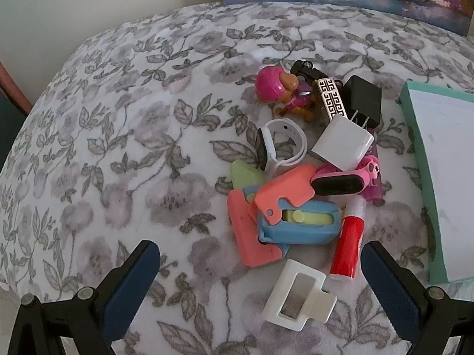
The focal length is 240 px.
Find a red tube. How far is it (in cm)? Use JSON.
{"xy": [349, 243], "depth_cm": 16.7}
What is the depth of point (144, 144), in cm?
26.6
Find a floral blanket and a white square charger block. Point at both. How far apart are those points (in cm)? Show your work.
Floral blanket: at (121, 155), depth: about 26.4 cm
White square charger block: at (344, 143), depth: about 18.7 cm
Offset in the image plane: about 24.5 cm
Depth offset = 26.4 - 18.7 = 7.7 cm
Straight-line distance = sqrt(offset in the image plane^2 + depth offset^2) = sqrt(24.5^2 + 7.7^2) = 25.7 cm
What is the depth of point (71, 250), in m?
0.212
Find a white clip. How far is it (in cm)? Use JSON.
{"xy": [318, 304], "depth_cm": 14.7}
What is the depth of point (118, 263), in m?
0.202
